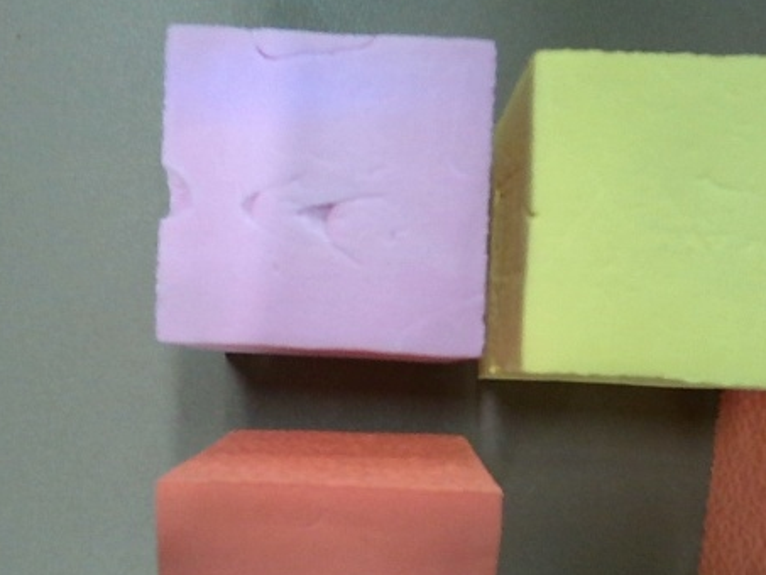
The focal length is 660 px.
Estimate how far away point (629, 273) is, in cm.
12.2
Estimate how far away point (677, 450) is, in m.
0.18
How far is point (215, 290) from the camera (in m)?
0.12
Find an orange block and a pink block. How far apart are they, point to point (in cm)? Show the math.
Orange block: pixel (330, 557), depth: about 11.0 cm
Pink block: pixel (327, 158), depth: about 12.2 cm
Offset in the image plane: about 7.1 cm
Depth offset = 12.2 - 11.0 = 1.2 cm
Straight-line distance = sqrt(offset in the image plane^2 + depth offset^2) = sqrt(7.1^2 + 1.2^2) = 7.2 cm
